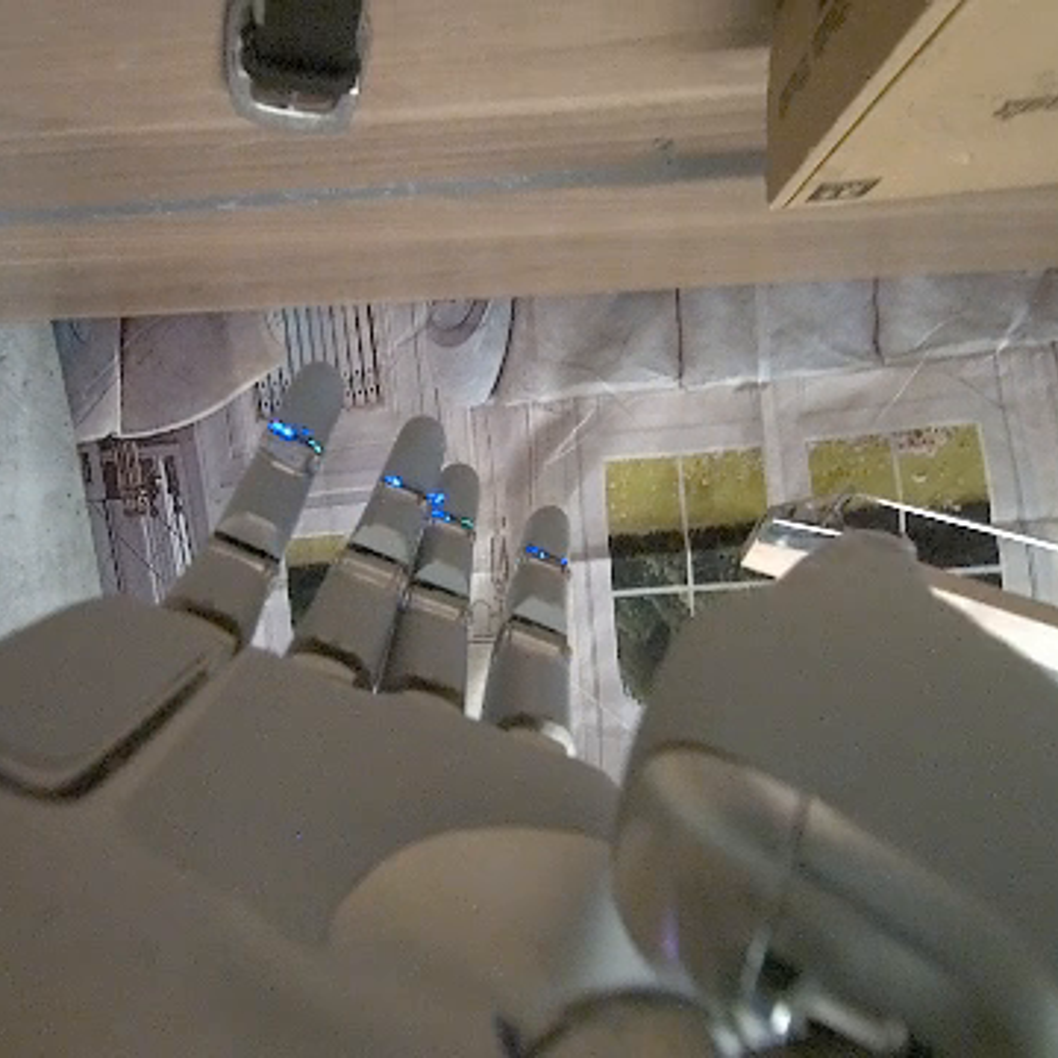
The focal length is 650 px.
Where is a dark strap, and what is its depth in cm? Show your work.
Location: (304, 45)
Edges: (245, 49), (357, 49)
Span in pixels = 357 - 245 = 112 px
Actual span ≈ 4.1 cm
Depth = focal length × actual span / span in pixels = 650 × 4.1 / 112 = 23.8 cm
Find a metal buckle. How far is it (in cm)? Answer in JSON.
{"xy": [283, 107], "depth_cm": 28.3}
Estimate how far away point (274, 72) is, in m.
0.249
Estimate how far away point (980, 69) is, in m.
0.168
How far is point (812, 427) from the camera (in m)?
0.634
